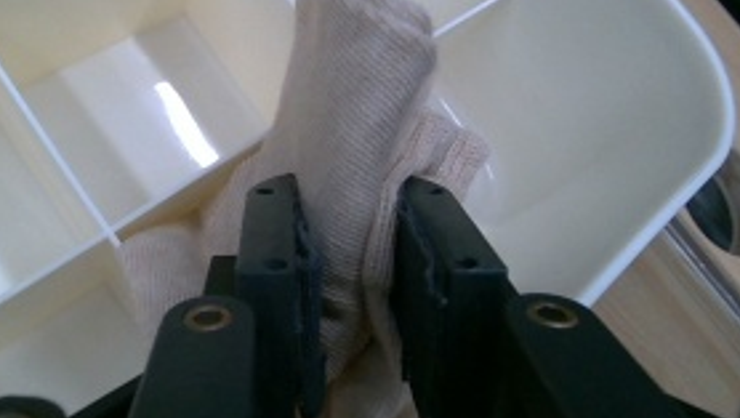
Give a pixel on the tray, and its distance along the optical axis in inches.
661,75, 5.7 in
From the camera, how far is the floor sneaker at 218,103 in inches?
I'd need a view that shows the floor sneaker, and this one doesn't.
